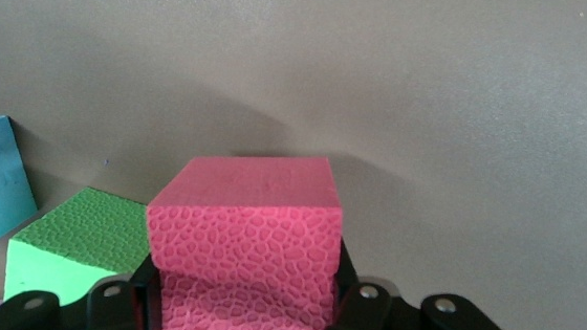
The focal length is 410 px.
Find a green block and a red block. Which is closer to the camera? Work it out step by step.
Green block: pixel (90, 240), depth ≈ 18.8 cm
Red block: pixel (244, 229), depth ≈ 12.6 cm
Depths: 12.6 < 18.8
Answer: red block
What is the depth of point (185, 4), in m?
0.201
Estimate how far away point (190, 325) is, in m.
0.131
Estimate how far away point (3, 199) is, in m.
0.214
